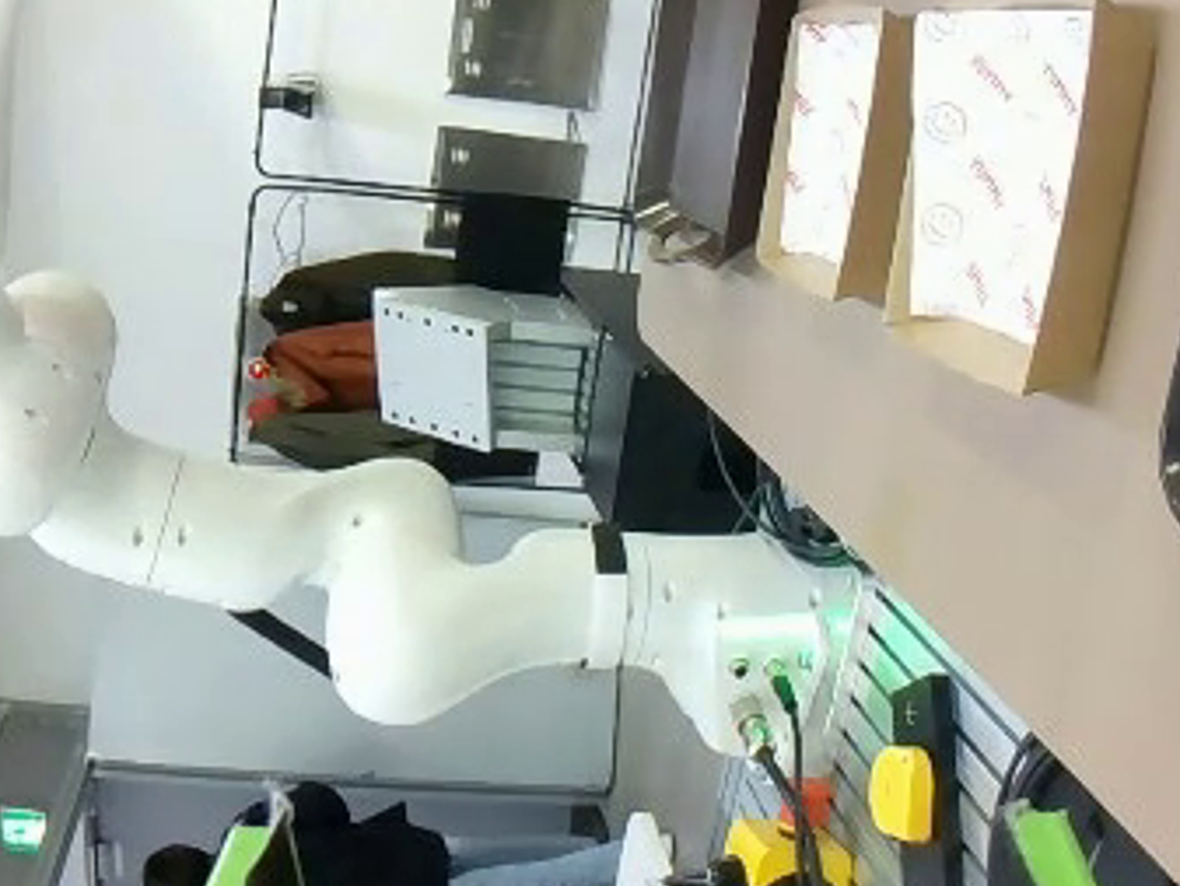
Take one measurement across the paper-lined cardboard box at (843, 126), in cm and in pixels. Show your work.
Real span ≈ 15.0 cm
Edge pixels: (818, 297), (861, 9)
Span in pixels = √((861 - 818)² + (297 - 9)²) = 291 px
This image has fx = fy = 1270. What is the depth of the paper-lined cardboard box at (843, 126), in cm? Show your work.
Distance from the camera = focal length × real span / span in pixels = 1270 × 15.0 / 291 = 65.5 cm
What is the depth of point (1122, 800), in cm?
39.4
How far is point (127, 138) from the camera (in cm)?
392.5
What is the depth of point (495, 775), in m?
4.827
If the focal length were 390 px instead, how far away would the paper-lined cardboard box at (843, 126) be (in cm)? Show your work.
Distance from the camera = focal length × real span / span in pixels = 390 × 15.0 / 291 = 20.1 cm
